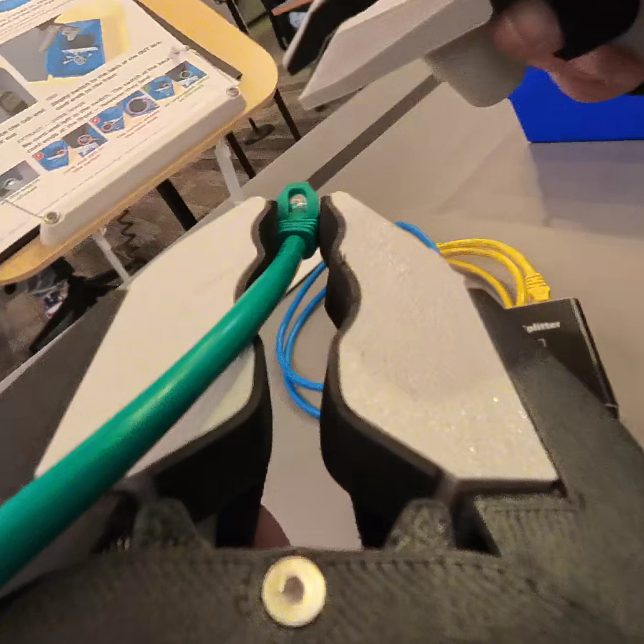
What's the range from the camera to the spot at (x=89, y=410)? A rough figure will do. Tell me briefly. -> It's 7 centimeters away.
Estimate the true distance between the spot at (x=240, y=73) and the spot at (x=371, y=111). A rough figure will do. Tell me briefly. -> I'd say 34 centimeters.
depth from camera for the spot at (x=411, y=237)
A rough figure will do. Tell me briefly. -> About 11 centimeters from the camera.
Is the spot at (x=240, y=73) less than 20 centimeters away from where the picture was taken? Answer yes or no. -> no
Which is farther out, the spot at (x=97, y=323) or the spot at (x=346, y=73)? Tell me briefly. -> It's the spot at (x=346, y=73).
